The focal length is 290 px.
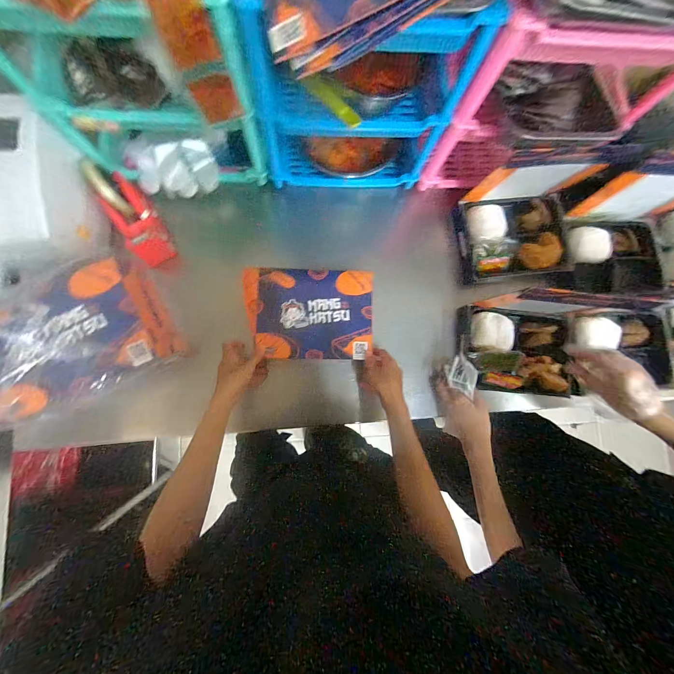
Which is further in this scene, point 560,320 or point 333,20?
point 560,320

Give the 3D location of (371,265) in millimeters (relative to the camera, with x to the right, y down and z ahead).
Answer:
(97, -202, 834)

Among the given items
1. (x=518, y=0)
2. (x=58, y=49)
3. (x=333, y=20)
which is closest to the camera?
(x=333, y=20)

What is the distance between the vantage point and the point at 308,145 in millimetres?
596

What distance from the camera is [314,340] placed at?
551mm

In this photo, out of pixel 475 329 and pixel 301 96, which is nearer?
pixel 301 96

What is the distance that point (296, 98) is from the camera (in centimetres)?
44.2

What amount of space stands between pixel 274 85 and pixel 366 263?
0.48 metres

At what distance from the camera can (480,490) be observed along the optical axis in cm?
48.1

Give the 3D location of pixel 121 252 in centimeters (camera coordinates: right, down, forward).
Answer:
(-35.9, -14.1, 49.0)

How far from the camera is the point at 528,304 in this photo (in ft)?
1.93

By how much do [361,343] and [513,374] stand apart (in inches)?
12.09

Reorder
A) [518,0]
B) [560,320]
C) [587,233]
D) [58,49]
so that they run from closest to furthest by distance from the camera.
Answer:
[518,0], [58,49], [560,320], [587,233]

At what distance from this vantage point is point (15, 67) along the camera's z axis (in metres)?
0.38

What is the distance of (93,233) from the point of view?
50.5 centimetres

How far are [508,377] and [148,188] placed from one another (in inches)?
30.42

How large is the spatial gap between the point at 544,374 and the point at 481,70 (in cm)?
51.1

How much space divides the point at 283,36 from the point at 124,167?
402 mm

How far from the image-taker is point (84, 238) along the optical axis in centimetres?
48.9

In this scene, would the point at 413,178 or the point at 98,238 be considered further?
the point at 413,178

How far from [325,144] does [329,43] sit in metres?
0.33

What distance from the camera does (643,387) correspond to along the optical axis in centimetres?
46.9

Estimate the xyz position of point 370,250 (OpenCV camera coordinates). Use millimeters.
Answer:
(92, -241, 817)
